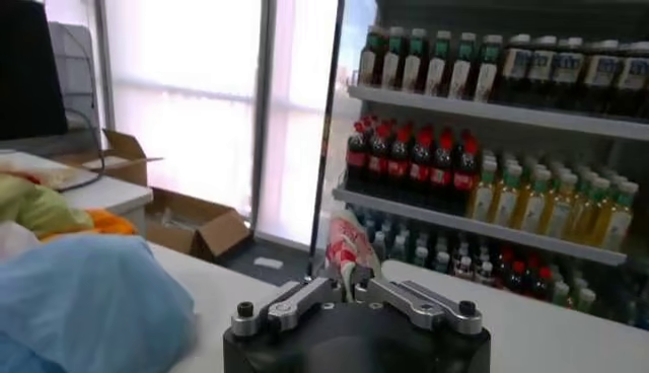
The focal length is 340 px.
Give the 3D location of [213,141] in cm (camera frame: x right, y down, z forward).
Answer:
(-71.6, -32.5, 214.9)

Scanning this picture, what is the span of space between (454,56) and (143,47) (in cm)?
202.6

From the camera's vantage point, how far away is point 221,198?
7.306ft

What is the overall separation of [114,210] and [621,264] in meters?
1.355

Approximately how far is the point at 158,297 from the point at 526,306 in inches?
21.69

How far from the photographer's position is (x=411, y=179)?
1.127 meters

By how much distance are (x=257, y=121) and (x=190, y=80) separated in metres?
0.559

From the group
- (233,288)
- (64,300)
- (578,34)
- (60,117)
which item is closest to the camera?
(64,300)

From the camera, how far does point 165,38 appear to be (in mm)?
2104

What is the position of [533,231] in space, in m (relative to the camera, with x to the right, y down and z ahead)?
(0.653, 0.123, 1.037)

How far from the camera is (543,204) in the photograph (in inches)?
39.80

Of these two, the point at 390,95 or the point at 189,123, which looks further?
the point at 189,123

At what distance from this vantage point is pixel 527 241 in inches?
40.74

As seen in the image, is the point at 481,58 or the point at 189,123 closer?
the point at 481,58

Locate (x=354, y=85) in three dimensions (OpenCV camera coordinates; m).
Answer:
(0.102, -0.366, 1.152)

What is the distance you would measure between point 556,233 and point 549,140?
39.6 centimetres

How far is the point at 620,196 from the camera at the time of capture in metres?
0.953

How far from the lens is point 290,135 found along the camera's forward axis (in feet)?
6.382

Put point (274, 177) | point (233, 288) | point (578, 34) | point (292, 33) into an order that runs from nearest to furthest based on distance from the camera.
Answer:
point (233, 288) < point (578, 34) < point (292, 33) < point (274, 177)

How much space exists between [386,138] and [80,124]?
2357 mm

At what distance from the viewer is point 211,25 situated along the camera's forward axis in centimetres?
197.1

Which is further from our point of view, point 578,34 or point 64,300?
point 578,34

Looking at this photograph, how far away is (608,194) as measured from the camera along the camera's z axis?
0.975 meters
